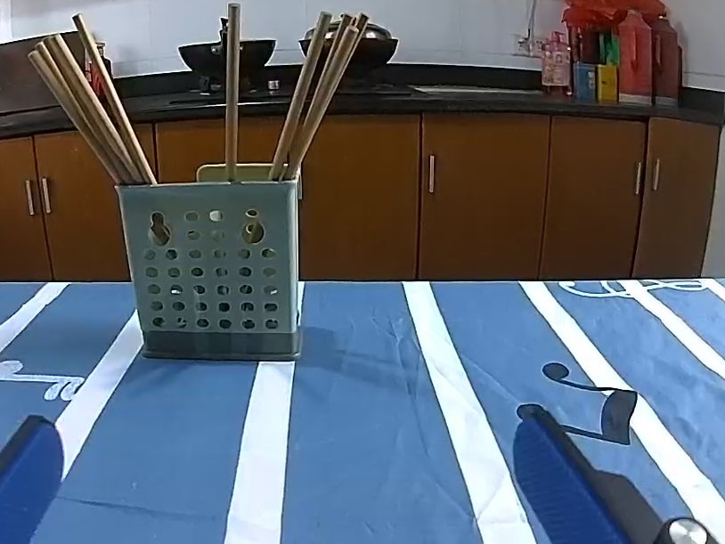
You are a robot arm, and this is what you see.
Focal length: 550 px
**Question:** Please check if the green perforated utensil holder's width goes beyond 80 millimetres.
**Answer:** yes

**Question:** From where the camera stands, is the chopstick near (314, 48) or the green perforated utensil holder closer?
**Answer:** the chopstick

